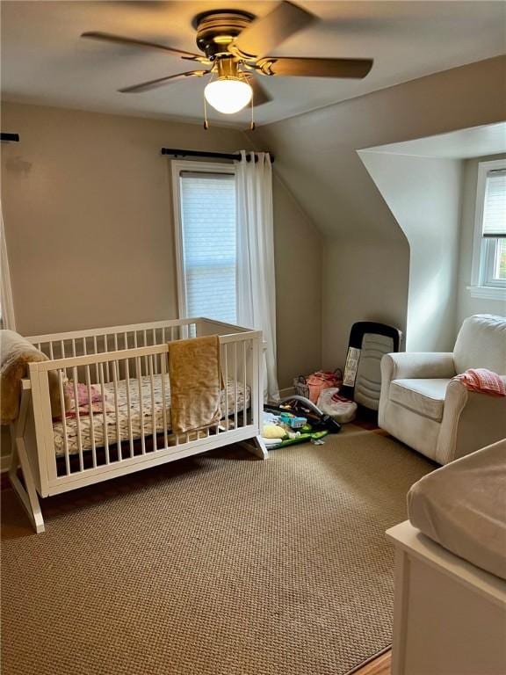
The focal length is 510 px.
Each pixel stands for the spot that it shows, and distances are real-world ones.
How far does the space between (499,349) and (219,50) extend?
2485 millimetres

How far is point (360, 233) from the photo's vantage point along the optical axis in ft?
13.6

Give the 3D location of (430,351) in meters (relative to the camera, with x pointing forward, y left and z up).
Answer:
(4.17, -1.47, -0.11)

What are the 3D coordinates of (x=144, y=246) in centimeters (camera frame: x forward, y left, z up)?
(371, 79, 67)

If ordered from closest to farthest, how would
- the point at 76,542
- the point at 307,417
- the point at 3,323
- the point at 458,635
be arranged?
the point at 458,635 → the point at 76,542 → the point at 3,323 → the point at 307,417

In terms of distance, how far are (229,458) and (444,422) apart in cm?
140

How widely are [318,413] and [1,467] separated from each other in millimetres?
2243

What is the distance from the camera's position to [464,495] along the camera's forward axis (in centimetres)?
127

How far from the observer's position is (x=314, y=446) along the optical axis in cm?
358

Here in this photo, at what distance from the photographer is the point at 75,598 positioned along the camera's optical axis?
213 cm

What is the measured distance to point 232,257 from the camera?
4.14m

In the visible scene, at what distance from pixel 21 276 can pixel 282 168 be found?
220 centimetres

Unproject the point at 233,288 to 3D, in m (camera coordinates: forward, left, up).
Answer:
(4.20, 0.16, 0.41)

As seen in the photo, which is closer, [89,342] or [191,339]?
[191,339]

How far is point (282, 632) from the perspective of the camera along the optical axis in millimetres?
1930

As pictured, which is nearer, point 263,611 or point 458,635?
point 458,635

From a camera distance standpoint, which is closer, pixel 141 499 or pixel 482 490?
pixel 482 490

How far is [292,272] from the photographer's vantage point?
4477 millimetres

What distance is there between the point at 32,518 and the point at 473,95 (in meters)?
3.14

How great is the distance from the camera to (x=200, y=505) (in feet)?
9.26

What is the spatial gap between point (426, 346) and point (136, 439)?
8.03ft

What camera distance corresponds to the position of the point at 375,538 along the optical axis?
2.49 metres

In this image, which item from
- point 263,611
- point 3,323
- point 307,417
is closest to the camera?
point 263,611
